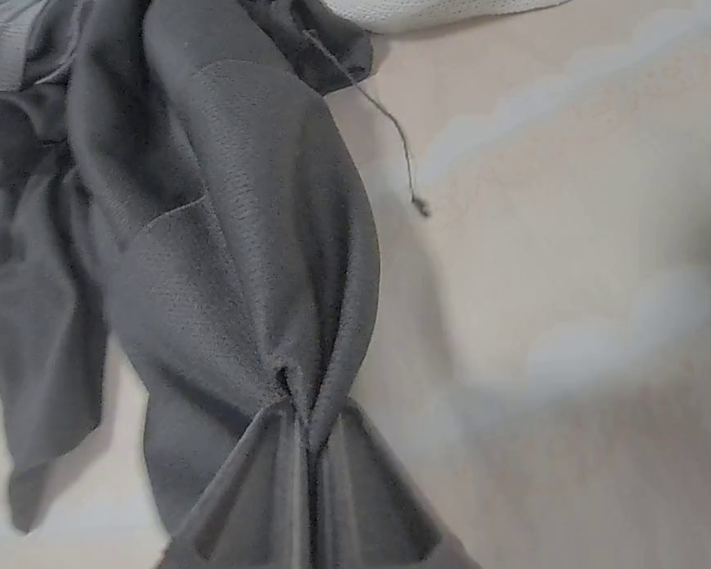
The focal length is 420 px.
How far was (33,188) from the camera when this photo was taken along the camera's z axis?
174mm

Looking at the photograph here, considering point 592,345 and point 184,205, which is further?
point 184,205

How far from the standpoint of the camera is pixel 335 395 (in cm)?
9.0

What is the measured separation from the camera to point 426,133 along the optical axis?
140mm

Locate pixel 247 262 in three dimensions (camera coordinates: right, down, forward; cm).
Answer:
(-2.5, -0.5, 9.6)

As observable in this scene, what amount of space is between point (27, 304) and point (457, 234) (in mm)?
183

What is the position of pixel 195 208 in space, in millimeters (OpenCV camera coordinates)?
(-47, -21, 118)

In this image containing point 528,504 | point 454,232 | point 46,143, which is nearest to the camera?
point 528,504

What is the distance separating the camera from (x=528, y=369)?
0.102m

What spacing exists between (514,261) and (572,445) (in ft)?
0.156

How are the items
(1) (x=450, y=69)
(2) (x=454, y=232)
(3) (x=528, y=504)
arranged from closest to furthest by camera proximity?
(3) (x=528, y=504)
(2) (x=454, y=232)
(1) (x=450, y=69)

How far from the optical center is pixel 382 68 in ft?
0.527

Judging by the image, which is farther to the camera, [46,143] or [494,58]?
[46,143]

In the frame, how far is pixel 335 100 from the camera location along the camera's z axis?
16.5 cm

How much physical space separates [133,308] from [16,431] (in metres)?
0.096

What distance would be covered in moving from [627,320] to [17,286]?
0.235 meters

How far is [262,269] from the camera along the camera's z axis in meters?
0.095

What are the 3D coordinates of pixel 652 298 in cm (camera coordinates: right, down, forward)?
(7.1, 0.6, 9.3)

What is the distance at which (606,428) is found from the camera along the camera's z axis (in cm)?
8.9

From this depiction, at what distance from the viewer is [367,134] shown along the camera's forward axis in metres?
0.151

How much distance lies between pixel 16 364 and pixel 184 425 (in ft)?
0.397
